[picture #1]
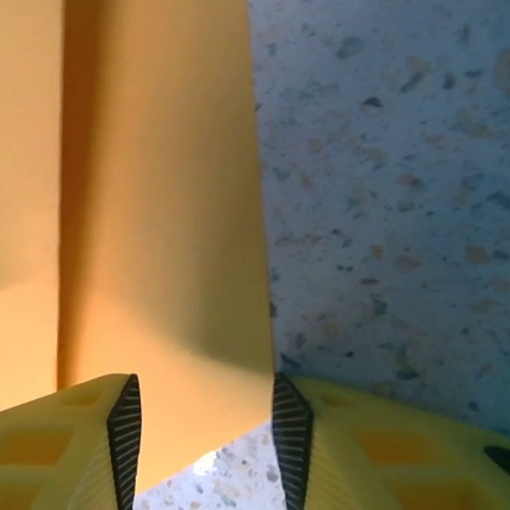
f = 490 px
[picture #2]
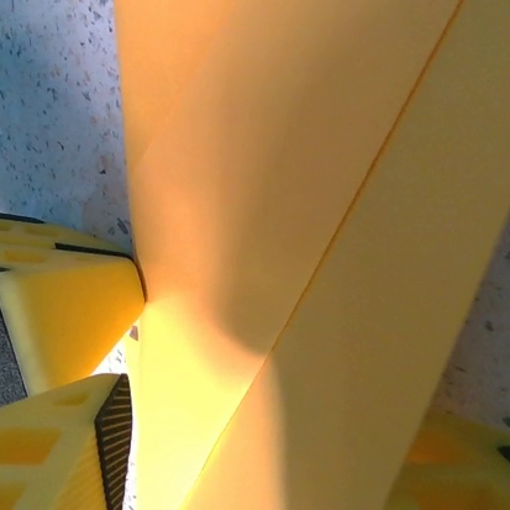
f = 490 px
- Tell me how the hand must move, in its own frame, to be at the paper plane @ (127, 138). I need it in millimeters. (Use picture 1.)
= left: 16 / up: 45 / forward: 23
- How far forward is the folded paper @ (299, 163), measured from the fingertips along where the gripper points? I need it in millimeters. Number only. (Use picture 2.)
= 8
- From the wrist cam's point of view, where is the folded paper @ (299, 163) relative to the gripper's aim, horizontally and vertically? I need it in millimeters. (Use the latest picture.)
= right: 15 / up: 45
